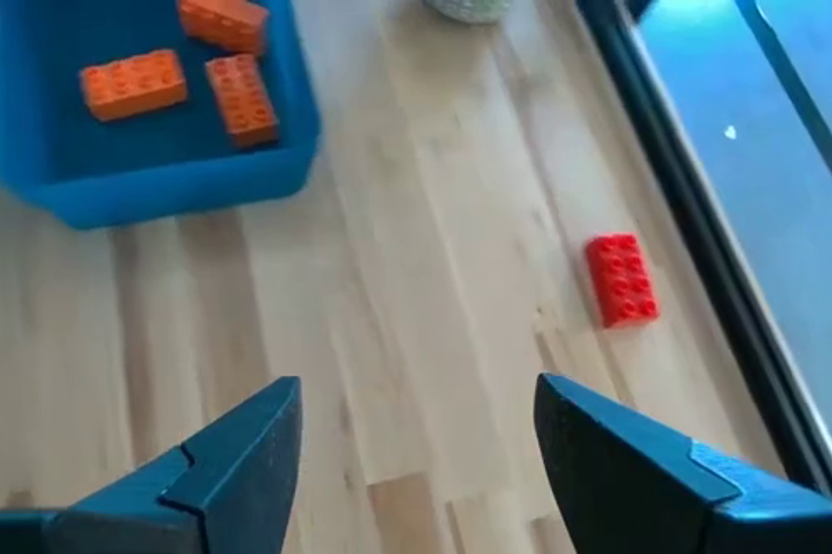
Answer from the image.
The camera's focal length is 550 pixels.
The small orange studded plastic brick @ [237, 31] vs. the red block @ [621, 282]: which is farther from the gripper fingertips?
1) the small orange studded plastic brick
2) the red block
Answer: 1) the small orange studded plastic brick
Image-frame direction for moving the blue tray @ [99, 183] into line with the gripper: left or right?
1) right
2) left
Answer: 1) right
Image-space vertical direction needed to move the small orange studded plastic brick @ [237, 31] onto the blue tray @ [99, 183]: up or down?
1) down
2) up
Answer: 1) down
